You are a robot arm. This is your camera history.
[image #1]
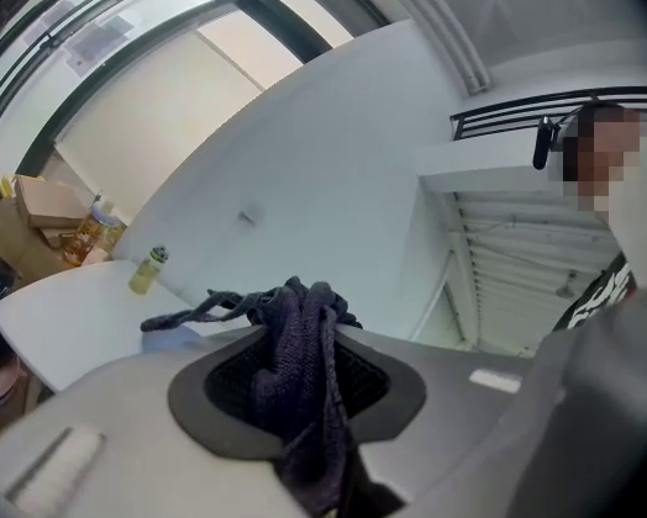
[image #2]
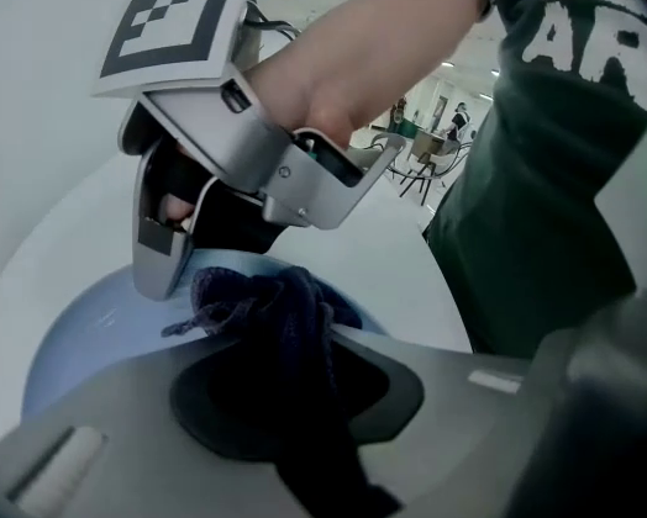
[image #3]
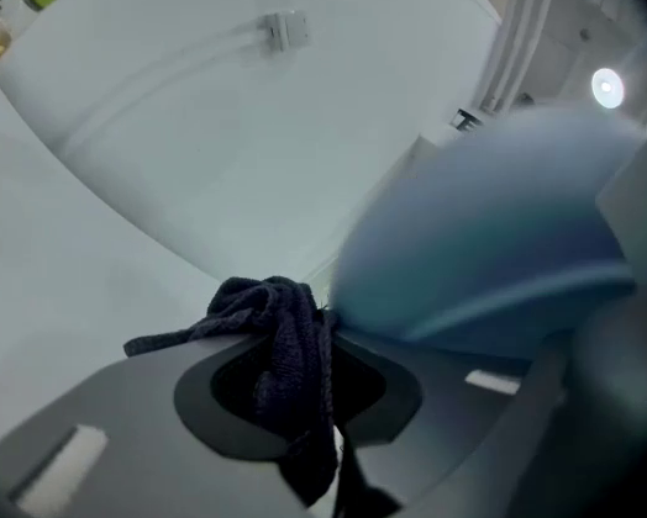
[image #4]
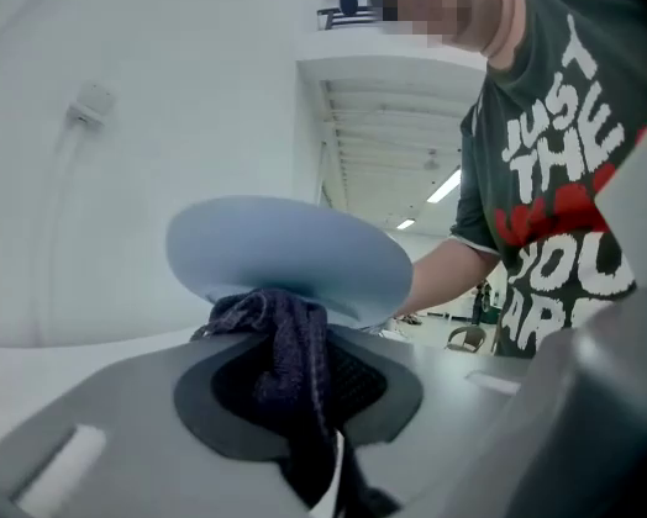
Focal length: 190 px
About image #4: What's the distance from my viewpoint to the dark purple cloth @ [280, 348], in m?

0.09 m.

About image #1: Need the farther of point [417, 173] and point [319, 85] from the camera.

Point [417, 173].

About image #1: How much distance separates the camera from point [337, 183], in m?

1.00 m.

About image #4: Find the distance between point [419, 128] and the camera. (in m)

1.74 m.

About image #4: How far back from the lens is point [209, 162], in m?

0.51 m.

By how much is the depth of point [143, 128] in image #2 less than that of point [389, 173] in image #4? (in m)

2.80 m.

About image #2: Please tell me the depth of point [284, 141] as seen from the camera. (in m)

0.08 m.

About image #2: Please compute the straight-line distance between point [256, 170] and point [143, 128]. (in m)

0.06 m.

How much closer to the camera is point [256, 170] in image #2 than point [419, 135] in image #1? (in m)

1.31 m.

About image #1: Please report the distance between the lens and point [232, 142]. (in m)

0.65 m.

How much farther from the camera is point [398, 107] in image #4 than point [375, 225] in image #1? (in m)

0.30 m.

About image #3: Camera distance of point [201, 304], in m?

0.39 m.

